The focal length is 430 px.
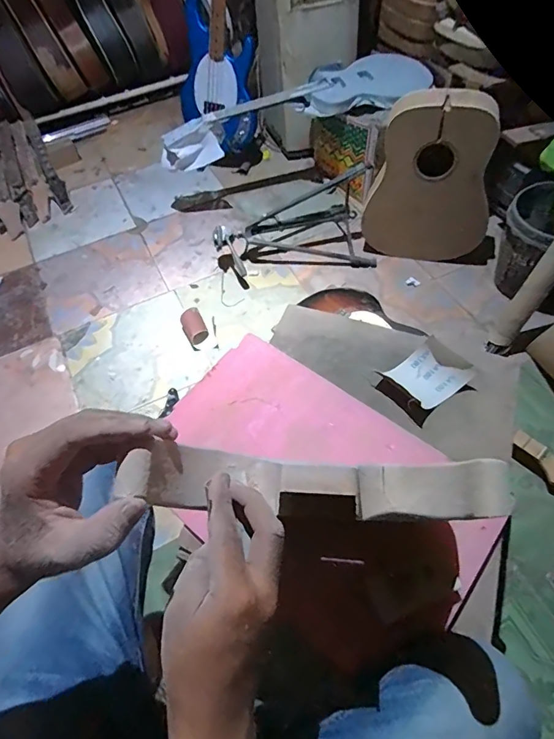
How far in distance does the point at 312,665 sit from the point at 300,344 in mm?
504

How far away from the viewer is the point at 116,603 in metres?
0.498

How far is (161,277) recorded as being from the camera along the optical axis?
1.507 m

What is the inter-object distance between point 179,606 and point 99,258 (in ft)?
5.063

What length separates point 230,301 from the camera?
1.438 metres

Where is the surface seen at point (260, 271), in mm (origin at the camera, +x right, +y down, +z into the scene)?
(-56, -338, 1498)

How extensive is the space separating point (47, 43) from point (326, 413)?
2172 millimetres

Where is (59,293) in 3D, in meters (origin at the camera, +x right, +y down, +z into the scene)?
(-0.759, -0.264, 1.510)

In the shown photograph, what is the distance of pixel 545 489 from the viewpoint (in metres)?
1.016

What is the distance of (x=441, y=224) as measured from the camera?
1320 millimetres

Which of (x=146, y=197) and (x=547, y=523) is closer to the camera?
(x=547, y=523)

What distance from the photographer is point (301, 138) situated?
1.786m

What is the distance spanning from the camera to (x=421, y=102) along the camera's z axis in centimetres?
110.8

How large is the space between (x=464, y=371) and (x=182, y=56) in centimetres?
211.3

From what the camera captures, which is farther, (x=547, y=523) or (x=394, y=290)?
(x=394, y=290)

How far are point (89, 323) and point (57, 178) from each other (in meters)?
0.749

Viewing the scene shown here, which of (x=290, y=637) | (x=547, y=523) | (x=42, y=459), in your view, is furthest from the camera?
(x=547, y=523)

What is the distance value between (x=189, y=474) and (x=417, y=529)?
40.7cm

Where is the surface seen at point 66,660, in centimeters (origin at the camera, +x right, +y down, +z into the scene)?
(-21.7, 30.0, 44.6)

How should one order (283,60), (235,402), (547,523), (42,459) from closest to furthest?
(42,459) → (235,402) → (547,523) → (283,60)

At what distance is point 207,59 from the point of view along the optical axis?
5.214ft

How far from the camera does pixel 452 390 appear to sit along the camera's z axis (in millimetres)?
740

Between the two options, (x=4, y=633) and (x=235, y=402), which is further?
(x=235, y=402)
